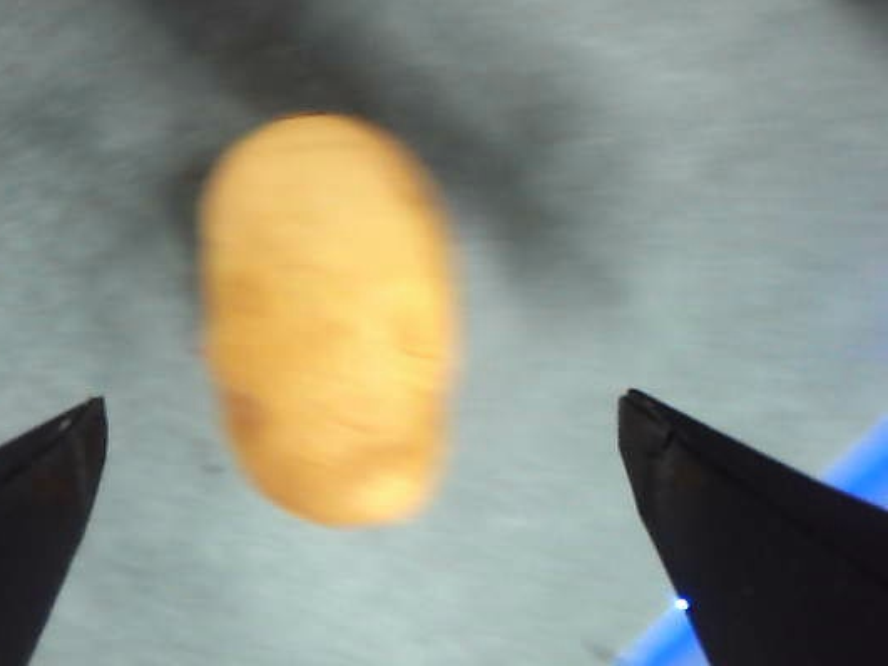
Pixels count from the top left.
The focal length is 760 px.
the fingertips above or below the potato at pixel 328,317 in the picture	below
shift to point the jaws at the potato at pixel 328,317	left: 0.7 centimeters, up: 0.8 centimeters
